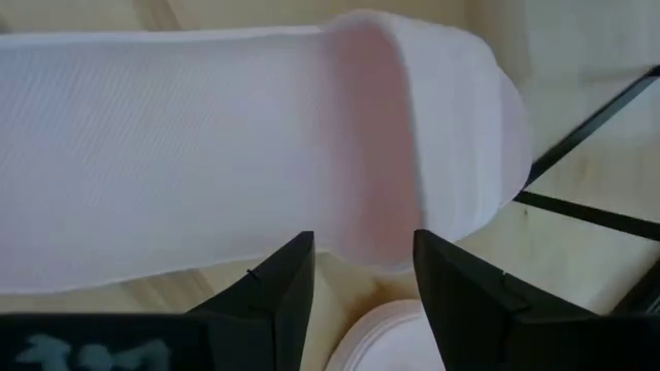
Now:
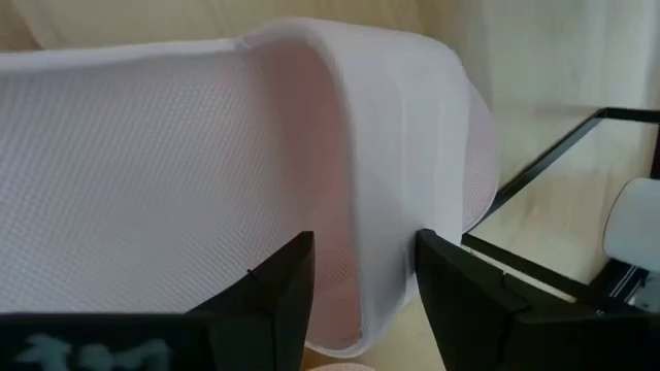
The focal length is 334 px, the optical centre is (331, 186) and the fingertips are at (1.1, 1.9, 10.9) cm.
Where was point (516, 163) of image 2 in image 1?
[564, 125]
